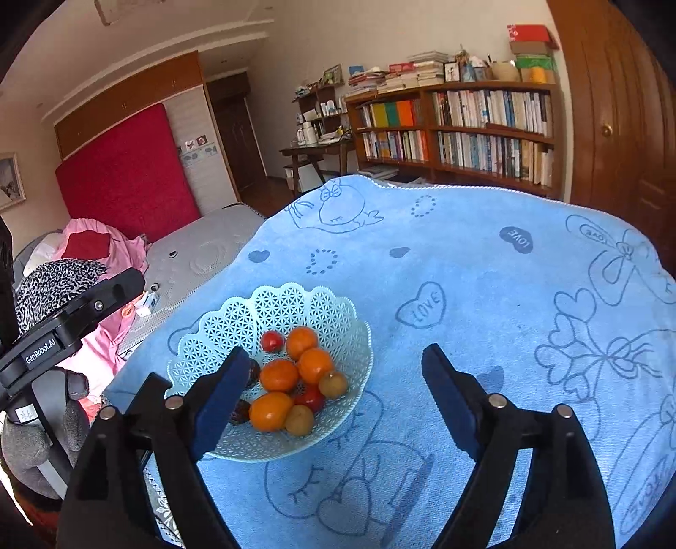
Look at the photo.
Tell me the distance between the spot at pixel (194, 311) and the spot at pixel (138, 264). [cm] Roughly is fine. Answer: 194 centimetres
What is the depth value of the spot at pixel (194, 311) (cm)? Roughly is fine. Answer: 33 centimetres
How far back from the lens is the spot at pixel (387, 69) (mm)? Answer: 1537 millimetres
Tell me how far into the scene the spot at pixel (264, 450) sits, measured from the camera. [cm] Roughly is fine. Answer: 17 centimetres
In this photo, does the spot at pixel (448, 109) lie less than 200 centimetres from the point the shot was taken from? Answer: yes
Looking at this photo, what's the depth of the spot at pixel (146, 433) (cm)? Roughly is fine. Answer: 5 centimetres
